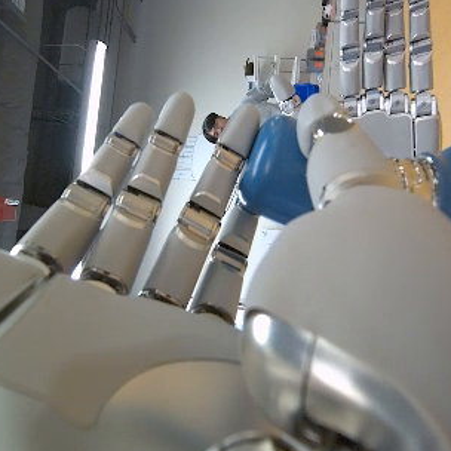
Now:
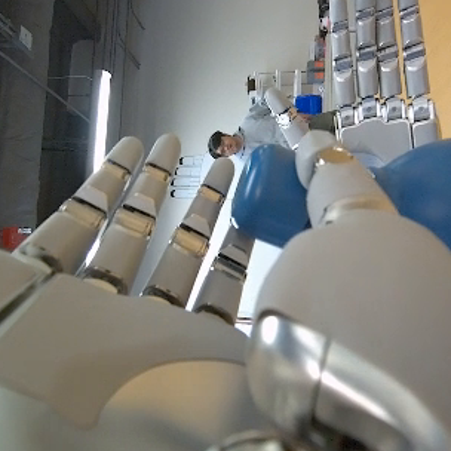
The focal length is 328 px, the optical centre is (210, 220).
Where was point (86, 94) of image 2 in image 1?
[80, 64]
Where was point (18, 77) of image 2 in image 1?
[9, 41]
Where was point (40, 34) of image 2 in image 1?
out of view
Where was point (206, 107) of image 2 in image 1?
[203, 88]
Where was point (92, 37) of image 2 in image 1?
[88, 5]
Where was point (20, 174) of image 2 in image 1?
[7, 143]
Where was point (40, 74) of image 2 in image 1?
[32, 40]
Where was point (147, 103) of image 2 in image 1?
[142, 78]
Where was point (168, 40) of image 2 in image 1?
[167, 15]
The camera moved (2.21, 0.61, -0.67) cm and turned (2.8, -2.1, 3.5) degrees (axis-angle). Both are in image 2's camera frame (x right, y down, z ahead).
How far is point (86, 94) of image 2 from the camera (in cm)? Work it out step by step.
Same point in image 1: (80, 64)
Lens distortion: small, but non-square pixels can throw off triangulation
Estimated depth ~ 399.5 cm
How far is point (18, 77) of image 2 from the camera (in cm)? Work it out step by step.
Same point in image 1: (9, 41)
Lens distortion: small, but non-square pixels can throw off triangulation
Estimated depth ~ 273.6 cm
